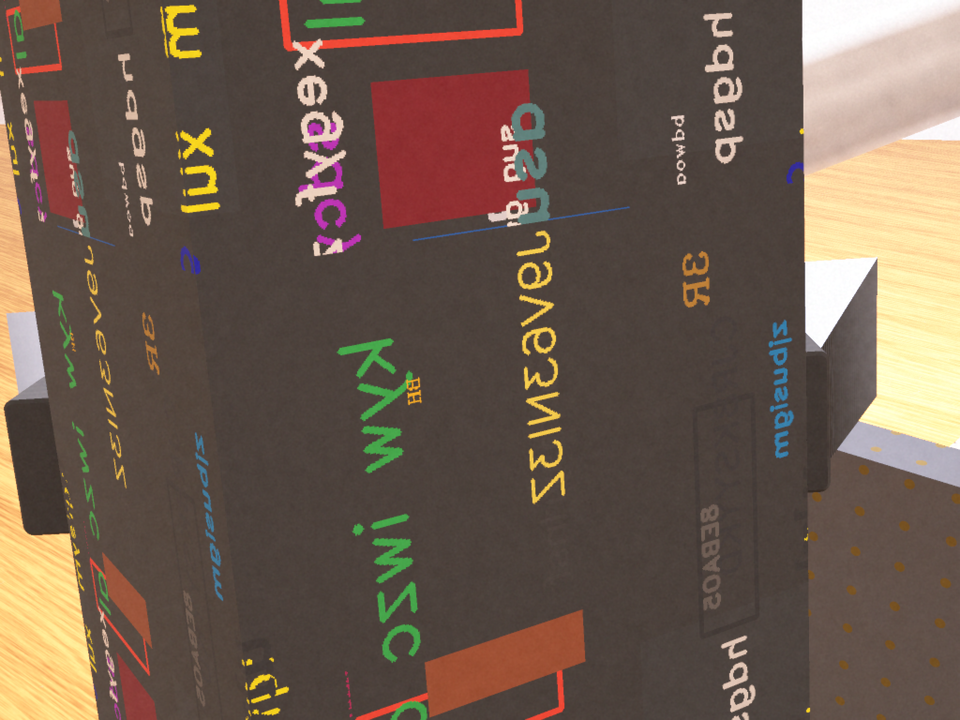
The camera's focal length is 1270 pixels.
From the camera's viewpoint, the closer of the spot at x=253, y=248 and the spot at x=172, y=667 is the spot at x=253, y=248.
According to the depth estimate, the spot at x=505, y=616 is thirteen centimetres from the camera.
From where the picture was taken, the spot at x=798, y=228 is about fourteen centimetres away.
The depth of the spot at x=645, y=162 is thirteen centimetres.
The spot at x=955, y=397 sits two hundred twenty-eight centimetres from the camera.
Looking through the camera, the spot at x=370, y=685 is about twelve centimetres away.
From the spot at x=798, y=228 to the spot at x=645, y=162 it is two centimetres.
